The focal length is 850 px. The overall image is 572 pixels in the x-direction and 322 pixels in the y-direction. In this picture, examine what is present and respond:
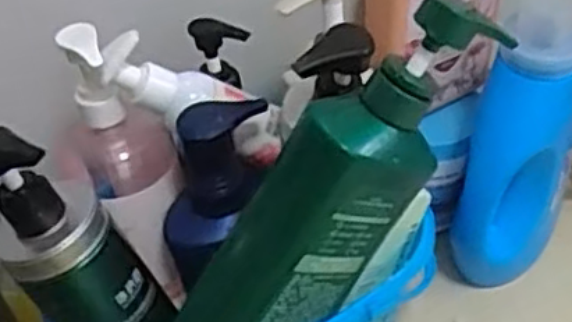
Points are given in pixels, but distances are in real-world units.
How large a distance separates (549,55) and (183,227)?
262 millimetres

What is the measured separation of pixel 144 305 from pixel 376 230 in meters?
0.152

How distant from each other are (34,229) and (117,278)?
58mm

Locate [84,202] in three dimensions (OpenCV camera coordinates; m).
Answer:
(-0.112, 0.023, 0.481)

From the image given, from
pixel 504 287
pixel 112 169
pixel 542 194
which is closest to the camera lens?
pixel 112 169

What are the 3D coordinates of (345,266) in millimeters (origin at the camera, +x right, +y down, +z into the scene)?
(34, 59, 474)

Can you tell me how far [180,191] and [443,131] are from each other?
0.215 m

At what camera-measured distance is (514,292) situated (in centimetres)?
68.5

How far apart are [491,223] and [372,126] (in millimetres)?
213

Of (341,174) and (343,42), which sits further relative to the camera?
(343,42)

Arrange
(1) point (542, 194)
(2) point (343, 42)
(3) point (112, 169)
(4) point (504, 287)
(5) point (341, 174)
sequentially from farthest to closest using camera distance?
(4) point (504, 287) → (1) point (542, 194) → (3) point (112, 169) → (2) point (343, 42) → (5) point (341, 174)

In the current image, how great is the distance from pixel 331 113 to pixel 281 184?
51 mm

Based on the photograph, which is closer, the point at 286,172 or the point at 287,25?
the point at 286,172

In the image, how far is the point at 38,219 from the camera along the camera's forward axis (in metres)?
0.470

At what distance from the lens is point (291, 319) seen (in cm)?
48.5

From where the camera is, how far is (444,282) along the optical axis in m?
0.682

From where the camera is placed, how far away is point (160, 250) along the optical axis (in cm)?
55.8

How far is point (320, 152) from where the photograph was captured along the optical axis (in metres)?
0.444

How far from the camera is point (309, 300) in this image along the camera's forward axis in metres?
0.481

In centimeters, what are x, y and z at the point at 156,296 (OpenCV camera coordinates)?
(-8.0, 8.4, 53.0)

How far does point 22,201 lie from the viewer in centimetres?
46.8

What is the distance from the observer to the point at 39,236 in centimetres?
47.2

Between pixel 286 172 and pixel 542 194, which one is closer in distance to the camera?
pixel 286 172
